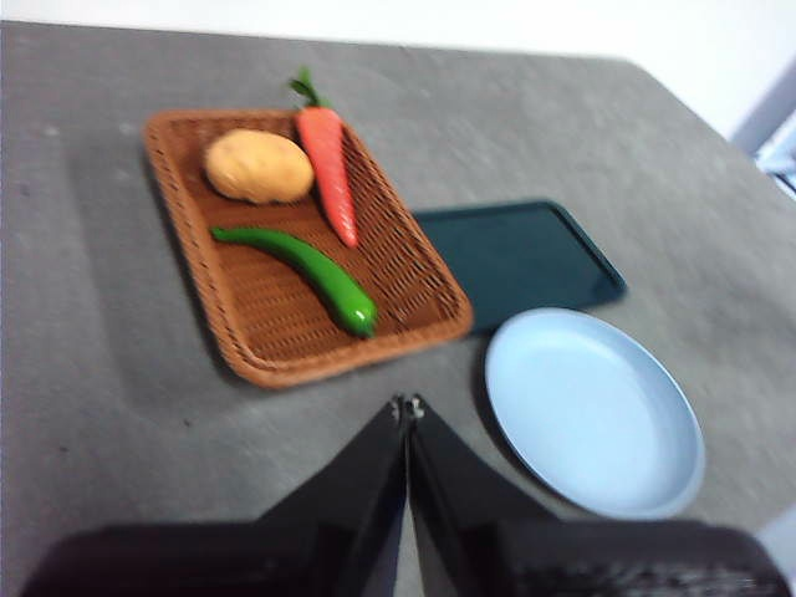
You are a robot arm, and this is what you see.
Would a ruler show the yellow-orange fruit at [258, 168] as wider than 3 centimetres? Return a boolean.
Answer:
True
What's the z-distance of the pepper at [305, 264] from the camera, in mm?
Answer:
460 millimetres
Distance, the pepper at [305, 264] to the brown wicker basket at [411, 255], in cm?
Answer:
8.9 centimetres
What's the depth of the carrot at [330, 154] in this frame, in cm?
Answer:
51.8 centimetres
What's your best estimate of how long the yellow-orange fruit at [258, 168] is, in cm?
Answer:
9.2 centimetres
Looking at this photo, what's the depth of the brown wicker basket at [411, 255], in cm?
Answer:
48.1 centimetres
